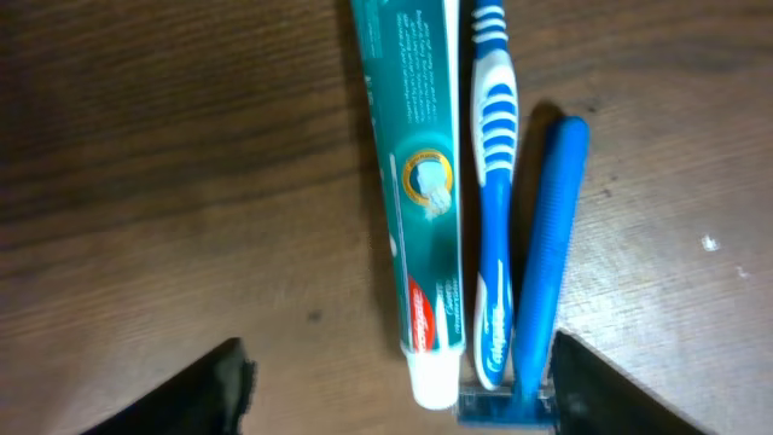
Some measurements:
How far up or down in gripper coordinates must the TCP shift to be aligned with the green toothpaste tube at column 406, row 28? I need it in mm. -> up 73
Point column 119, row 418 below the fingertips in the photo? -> yes
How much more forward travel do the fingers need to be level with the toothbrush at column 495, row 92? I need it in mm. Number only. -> 46
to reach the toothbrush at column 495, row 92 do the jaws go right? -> yes
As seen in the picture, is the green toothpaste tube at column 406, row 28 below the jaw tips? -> no
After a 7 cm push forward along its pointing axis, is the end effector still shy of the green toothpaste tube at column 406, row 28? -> no
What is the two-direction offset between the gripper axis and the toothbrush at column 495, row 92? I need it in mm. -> right 32, then up 57
